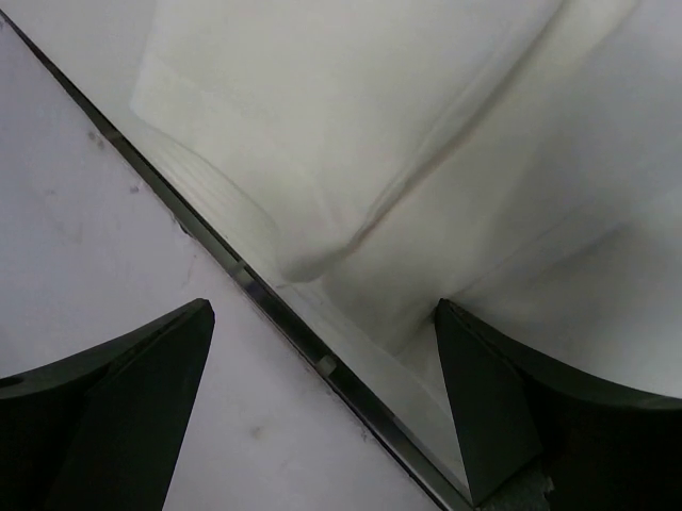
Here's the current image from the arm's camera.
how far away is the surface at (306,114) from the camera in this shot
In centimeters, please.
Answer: 14.3 cm.
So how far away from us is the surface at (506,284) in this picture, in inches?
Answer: Estimated at 5.2 in.
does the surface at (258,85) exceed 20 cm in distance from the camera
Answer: no
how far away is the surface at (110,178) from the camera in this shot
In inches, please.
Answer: Close to 8.3 in.
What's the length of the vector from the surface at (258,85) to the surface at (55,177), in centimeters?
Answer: About 16.3 cm apart.
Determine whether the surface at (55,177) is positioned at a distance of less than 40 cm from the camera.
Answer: yes
